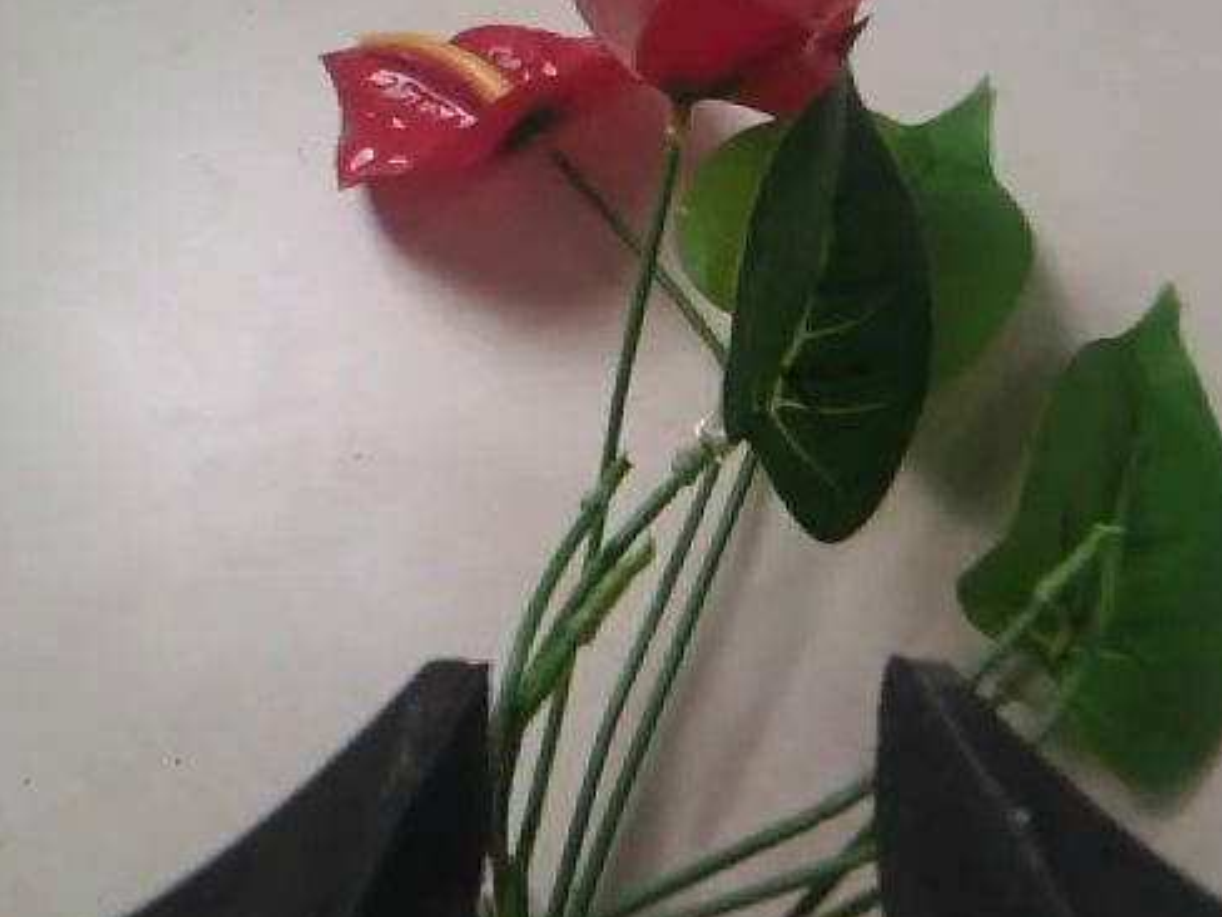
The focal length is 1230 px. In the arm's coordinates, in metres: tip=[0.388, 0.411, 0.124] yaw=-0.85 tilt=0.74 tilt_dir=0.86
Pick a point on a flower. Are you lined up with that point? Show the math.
Flower: pixel (429, 106)
Where the gripper would land if lowered straight down: (759, 828)
Error right in the picture ≈ -0.080 m
Error up in the picture ≈ 0.171 m
Picture right, in the arm's axes = (cos(yaw), sin(yaw)) = (cos(-0.85), sin(-0.85)) = (0.660, -0.751)
Picture up, in the arm's axes = (-sin(yaw), cos(yaw)) = (0.751, 0.660)
Move = error right × picture right + error up × picture up = -0.080 × (0.660, -0.751) + 0.171 × (0.751, 0.660) = (0.076, 0.173) m
Goal = tip + move = (0.388, 0.411) + (0.076, 0.173) = (0.464, 0.584) m
Length of the move = √(0.076² + 0.173²) = 0.189 m
Lined up (within 0.02 m)? 0.189 ≥ 0.02, so no
